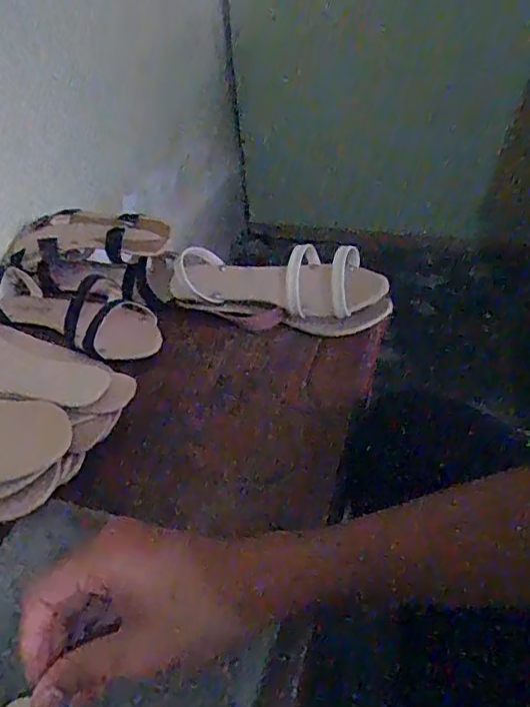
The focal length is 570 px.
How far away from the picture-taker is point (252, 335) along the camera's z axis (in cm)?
60.6

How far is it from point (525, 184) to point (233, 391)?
306 mm

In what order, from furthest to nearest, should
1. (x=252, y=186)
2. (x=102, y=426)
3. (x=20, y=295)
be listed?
(x=252, y=186) > (x=20, y=295) > (x=102, y=426)

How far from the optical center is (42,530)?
429mm

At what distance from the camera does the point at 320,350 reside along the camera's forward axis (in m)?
0.58

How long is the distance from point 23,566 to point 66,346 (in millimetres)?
258

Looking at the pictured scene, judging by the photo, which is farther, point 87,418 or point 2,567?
point 87,418

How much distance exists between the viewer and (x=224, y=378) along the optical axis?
564 mm

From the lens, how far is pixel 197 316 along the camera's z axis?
0.62 metres

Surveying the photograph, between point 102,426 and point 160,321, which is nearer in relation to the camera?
point 102,426

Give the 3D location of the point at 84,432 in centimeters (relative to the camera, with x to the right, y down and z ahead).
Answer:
(-15.2, 6.6, 47.7)

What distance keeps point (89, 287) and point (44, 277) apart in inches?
2.16

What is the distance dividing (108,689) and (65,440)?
0.627 ft

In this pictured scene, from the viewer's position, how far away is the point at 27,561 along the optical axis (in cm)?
41.6

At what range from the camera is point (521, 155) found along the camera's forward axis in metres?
0.38

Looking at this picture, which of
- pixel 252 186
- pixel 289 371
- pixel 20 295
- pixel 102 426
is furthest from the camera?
pixel 252 186

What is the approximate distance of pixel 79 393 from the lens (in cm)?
50.2

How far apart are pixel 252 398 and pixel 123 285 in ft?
0.68

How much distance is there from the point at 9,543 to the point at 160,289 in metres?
0.30

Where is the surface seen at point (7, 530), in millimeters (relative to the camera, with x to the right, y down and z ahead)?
(-198, 135, 436)

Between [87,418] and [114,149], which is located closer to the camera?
[87,418]

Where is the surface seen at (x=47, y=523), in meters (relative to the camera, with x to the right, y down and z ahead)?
(-0.166, 0.129, 0.433)

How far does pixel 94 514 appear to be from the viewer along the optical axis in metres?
0.44
